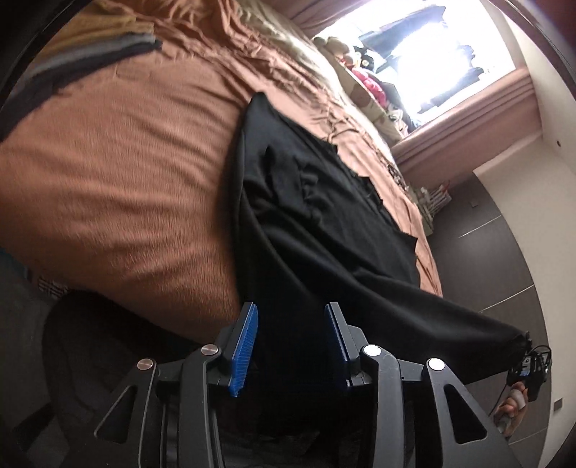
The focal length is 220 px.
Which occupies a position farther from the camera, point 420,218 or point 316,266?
point 420,218

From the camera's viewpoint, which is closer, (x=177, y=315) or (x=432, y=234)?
(x=177, y=315)

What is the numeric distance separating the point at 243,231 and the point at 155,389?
143 millimetres

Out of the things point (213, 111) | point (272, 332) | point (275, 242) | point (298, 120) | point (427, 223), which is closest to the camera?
point (272, 332)

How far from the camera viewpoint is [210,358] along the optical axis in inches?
2.71

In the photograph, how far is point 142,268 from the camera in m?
0.120

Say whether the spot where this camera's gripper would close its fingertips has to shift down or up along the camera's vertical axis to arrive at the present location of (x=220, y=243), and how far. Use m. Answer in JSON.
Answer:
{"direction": "up", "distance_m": 0.041}

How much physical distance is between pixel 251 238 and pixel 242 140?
5.12 inches

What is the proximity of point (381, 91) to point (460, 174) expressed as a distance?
43.24 inches

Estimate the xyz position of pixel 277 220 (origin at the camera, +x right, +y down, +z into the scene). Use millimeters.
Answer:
(-11, -30, 216)

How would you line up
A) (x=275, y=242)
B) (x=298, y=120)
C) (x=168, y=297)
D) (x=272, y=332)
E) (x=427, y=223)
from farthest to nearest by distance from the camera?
(x=427, y=223)
(x=298, y=120)
(x=275, y=242)
(x=272, y=332)
(x=168, y=297)

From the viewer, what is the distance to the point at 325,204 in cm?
29.8

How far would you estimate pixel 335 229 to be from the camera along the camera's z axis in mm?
292

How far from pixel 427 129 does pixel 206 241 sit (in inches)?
77.14

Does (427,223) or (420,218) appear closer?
(420,218)

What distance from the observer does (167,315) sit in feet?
0.428

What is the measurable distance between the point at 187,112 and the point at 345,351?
0.283 meters

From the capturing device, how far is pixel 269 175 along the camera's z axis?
0.244 meters

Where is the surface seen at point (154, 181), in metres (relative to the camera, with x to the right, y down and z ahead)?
(-0.107, -0.055, 0.148)

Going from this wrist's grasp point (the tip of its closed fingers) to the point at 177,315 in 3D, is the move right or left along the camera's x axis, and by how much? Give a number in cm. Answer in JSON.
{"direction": "left", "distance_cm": 7.6}

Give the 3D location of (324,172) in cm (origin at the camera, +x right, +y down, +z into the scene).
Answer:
(5.5, -12.5, 33.6)

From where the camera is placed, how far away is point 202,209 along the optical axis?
0.172 m

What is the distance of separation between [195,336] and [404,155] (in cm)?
200.4

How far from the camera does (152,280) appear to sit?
12.3 centimetres

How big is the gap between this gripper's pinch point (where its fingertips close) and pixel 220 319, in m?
0.054

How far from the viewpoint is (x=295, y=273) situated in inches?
7.72

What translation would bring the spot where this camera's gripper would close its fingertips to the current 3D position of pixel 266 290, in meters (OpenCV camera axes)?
(-0.018, -0.003, 0.043)
